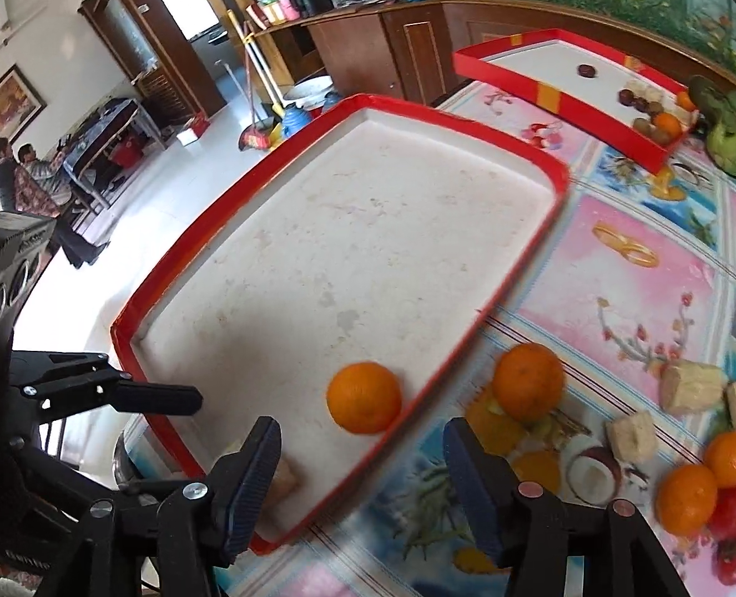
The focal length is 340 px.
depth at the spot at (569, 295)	17.9 centimeters.
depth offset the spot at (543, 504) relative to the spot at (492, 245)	-14.2 centimeters.
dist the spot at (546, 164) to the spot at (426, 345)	15.8 centimeters.
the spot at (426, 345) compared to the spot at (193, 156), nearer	The spot at (426, 345).
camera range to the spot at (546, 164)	20.7 centimeters.
